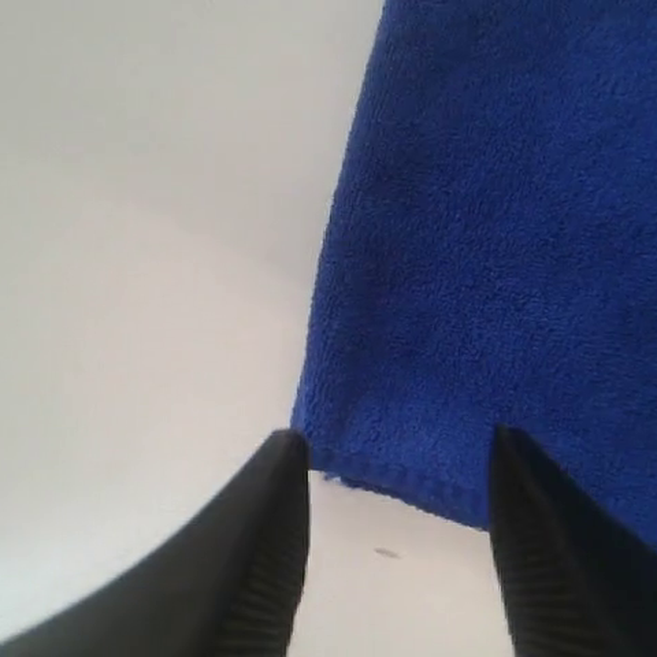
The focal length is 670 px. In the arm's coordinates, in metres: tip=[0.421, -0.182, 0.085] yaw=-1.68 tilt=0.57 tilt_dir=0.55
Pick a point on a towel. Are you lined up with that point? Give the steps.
Towel: pixel (574, 253)
Where the gripper would land: (483, 436)
Error right in the picture ≈ 0.027 m
Error up in the picture ≈ 0.044 m
Picture right, in the arm's axes = (cos(yaw), sin(yaw)) = (cos(-1.68), sin(-1.68)) = (-0.109, -0.994)
Picture up, in the arm's axes = (-sin(yaw), cos(yaw)) = (0.994, -0.109)
Move = error right * picture right + error up * picture up = 0.027 * (-0.109, -0.994) + 0.044 * (0.994, -0.109) = (0.041, -0.032) m
Target = tip + move = (0.421, -0.182) + (0.041, -0.032) = (0.462, -0.214) m
Distance to move = sqrt(0.041^2 + (-0.032)^2) = 0.052 m
Lined up (within 0.02 m)? 0.052 >= 0.02, so no
